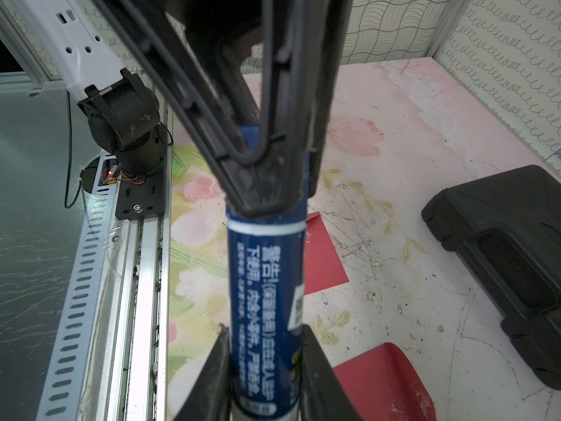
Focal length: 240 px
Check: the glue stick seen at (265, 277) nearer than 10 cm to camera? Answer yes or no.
yes
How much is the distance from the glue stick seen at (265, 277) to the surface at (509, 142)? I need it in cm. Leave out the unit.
66.9
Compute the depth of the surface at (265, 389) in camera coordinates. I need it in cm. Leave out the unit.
7.2
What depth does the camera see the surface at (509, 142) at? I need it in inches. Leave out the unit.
20.4
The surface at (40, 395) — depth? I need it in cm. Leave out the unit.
23.5
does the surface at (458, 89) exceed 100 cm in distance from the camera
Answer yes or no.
no
